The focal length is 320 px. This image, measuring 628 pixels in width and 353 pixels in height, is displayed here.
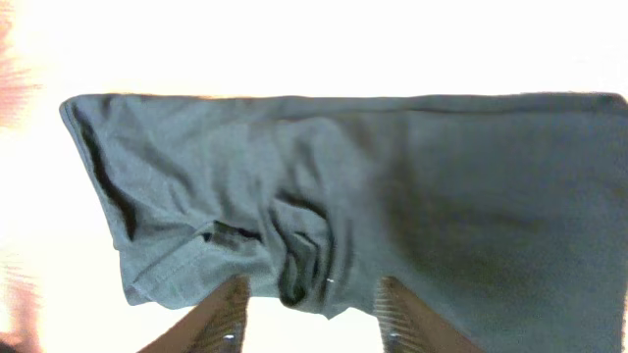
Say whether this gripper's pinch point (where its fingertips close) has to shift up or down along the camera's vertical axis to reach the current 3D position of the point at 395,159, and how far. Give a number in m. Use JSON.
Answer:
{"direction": "up", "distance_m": 0.046}

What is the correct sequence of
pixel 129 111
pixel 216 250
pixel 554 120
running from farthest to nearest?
pixel 129 111, pixel 216 250, pixel 554 120

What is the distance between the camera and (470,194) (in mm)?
203

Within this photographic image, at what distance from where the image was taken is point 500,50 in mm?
183

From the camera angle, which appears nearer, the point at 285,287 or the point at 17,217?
the point at 285,287

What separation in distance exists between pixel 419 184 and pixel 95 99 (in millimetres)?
296

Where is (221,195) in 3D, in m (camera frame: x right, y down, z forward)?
(-0.073, 0.017, 0.259)

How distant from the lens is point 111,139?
11.36 inches

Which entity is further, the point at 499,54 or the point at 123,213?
the point at 123,213

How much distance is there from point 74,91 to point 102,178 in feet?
0.33

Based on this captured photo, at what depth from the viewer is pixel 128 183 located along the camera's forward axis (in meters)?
0.29

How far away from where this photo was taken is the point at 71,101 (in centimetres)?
30.3

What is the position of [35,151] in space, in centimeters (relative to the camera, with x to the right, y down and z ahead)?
(-31.4, -2.7, 36.0)

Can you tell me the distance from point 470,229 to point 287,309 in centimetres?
16.7

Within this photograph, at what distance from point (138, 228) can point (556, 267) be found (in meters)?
0.33

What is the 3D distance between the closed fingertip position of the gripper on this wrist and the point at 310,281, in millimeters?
154

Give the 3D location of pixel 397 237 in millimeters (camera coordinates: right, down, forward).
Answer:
(61, 44, 223)

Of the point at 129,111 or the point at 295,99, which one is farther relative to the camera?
the point at 129,111

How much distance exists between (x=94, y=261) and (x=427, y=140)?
38.5 cm

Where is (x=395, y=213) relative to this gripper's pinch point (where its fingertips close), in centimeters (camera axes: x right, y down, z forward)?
(5.9, -0.8, 12.6)

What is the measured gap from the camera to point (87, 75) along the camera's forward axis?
0.995 ft

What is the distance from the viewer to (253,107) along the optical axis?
0.25 metres

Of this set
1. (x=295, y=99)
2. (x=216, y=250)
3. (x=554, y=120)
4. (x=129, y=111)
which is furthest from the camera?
(x=129, y=111)

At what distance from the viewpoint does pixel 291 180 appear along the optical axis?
0.800ft

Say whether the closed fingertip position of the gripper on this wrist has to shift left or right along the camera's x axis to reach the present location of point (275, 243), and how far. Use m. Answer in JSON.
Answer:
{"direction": "left", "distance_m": 0.027}

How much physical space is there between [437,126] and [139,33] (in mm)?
254

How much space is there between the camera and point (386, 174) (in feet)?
0.72
